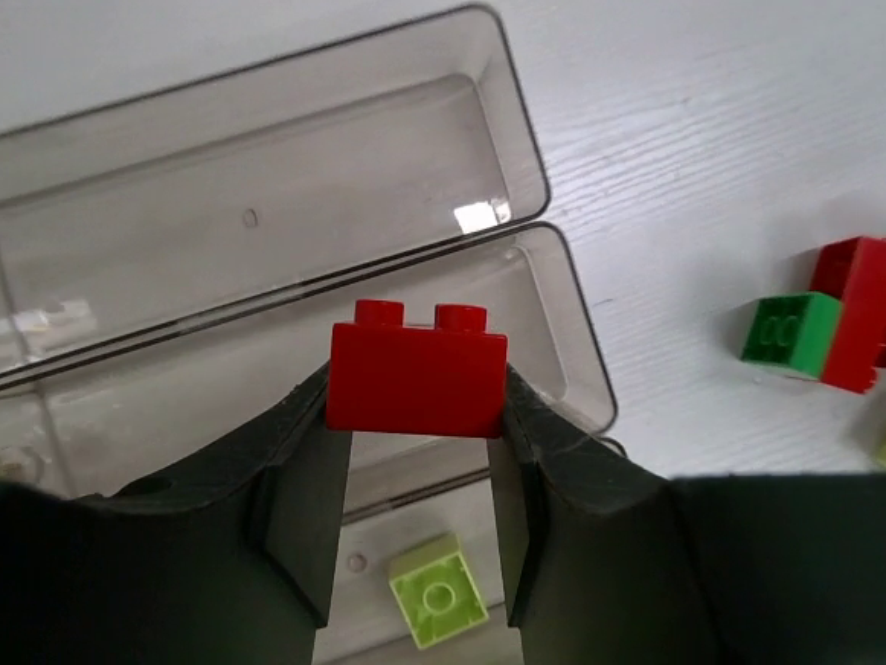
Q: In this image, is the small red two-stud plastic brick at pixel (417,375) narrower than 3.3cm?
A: Yep
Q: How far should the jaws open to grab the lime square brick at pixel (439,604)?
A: To grasp the lime square brick at pixel (439,604), the gripper must open about 3.2cm.
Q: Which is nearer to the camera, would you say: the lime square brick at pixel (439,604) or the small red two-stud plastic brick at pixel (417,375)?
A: Comparing the lime square brick at pixel (439,604) and the small red two-stud plastic brick at pixel (417,375), the smaller distance from the camera belongs to the small red two-stud plastic brick.
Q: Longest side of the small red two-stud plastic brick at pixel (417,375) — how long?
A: Lengthwise, the small red two-stud plastic brick at pixel (417,375) comes in at around 3.5cm.
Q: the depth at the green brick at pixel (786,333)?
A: The distance between the lens and the green brick at pixel (786,333) is 24.4cm.
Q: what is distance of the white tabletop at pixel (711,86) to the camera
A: The white tabletop at pixel (711,86) has a depth from the camera of 27.3cm.
